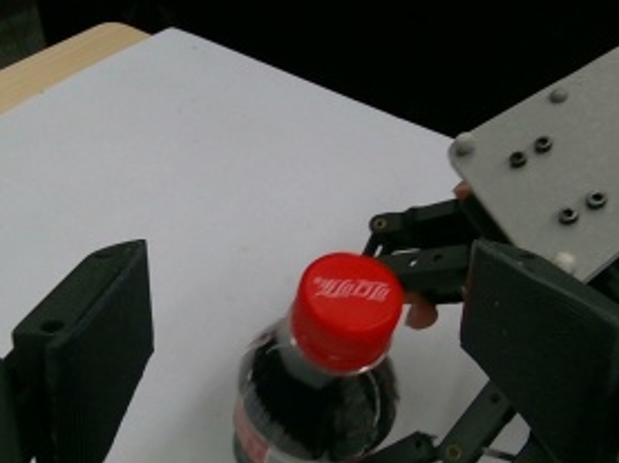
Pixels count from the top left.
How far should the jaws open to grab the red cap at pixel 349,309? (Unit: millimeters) about 29 millimeters
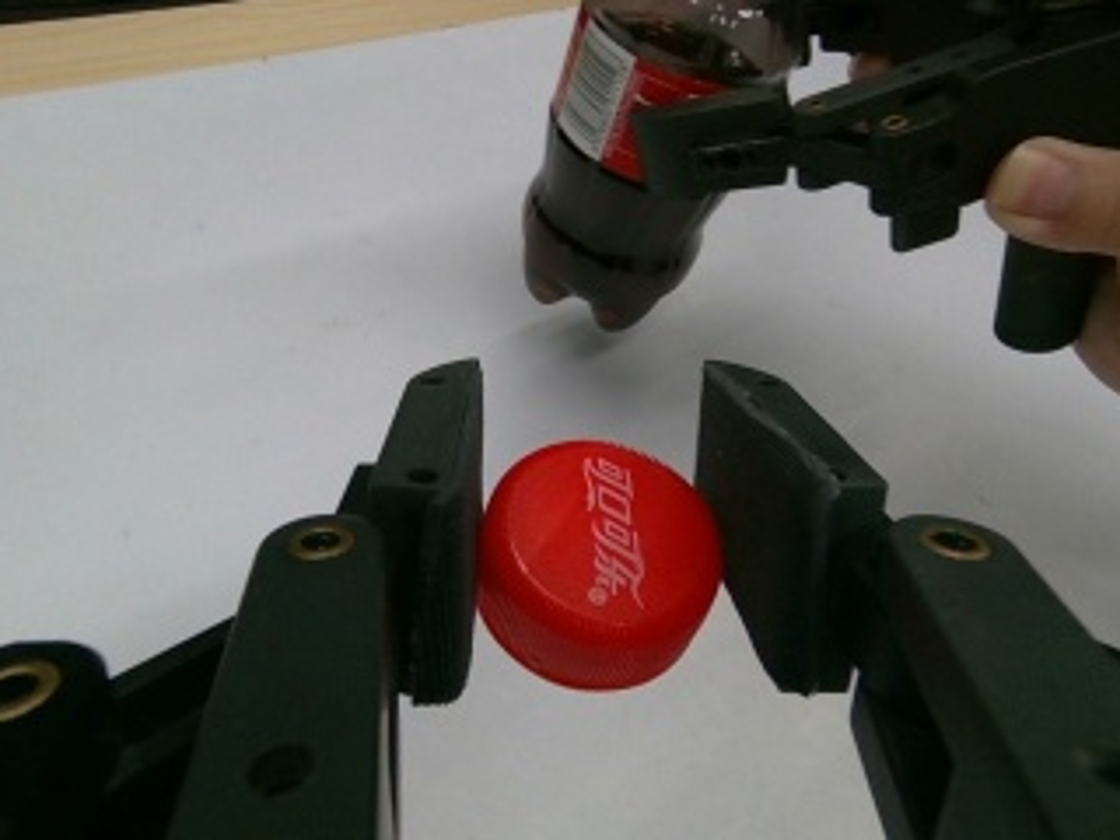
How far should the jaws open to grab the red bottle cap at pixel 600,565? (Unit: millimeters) about 28 millimeters
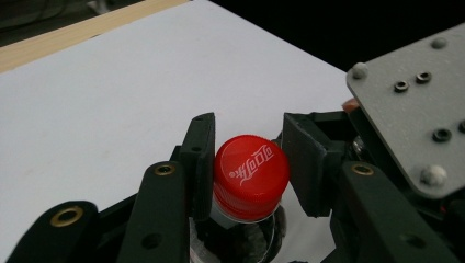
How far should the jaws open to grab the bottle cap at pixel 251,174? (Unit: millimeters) about 28 millimeters
